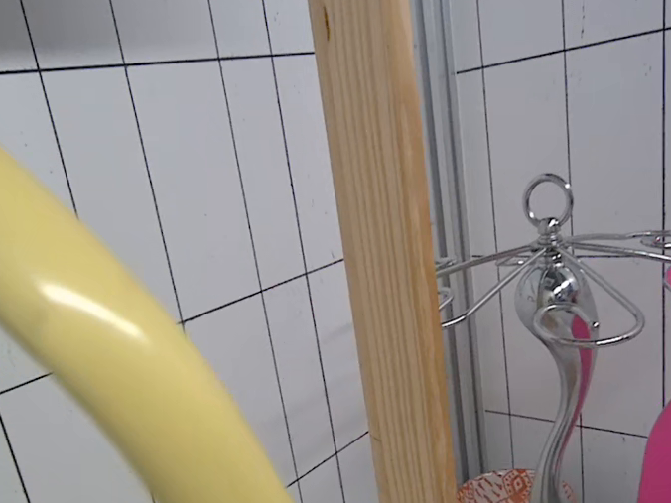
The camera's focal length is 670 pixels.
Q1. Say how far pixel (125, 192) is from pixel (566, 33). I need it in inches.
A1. 14.8 in

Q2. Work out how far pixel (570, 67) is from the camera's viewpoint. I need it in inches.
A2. 23.3 in

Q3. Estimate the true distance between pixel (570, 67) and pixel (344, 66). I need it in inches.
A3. 13.3 in

